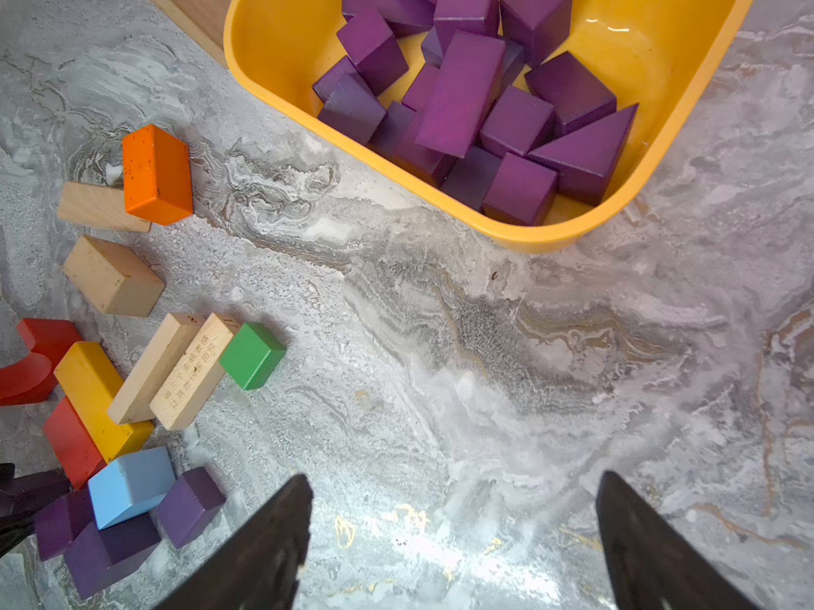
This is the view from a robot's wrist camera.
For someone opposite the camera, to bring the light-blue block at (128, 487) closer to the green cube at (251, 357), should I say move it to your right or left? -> Left.
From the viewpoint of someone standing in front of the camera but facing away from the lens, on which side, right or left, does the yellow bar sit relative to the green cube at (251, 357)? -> Left.
